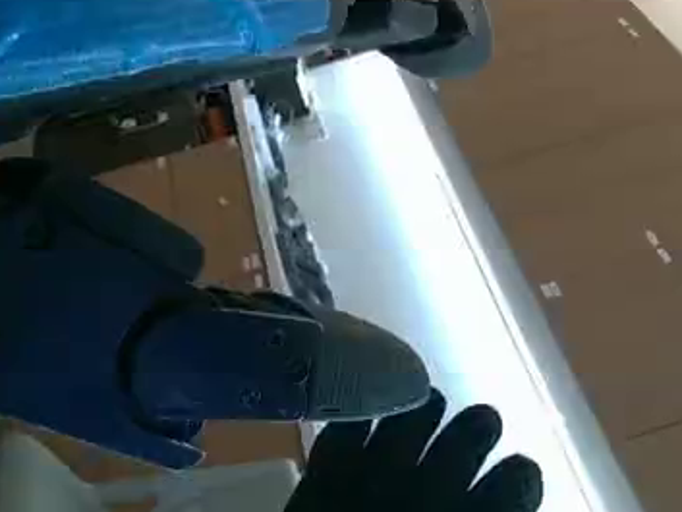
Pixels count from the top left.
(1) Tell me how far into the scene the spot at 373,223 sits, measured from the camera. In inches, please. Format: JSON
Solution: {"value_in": 114.4}
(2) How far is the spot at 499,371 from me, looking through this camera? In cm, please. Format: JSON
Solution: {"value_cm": 242.8}
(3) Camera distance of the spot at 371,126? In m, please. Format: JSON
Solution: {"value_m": 3.240}
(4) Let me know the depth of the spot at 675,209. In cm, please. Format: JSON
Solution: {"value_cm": 230.9}
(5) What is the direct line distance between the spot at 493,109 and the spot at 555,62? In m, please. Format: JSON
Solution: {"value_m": 0.339}
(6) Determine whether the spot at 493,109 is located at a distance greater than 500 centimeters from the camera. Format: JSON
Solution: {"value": false}
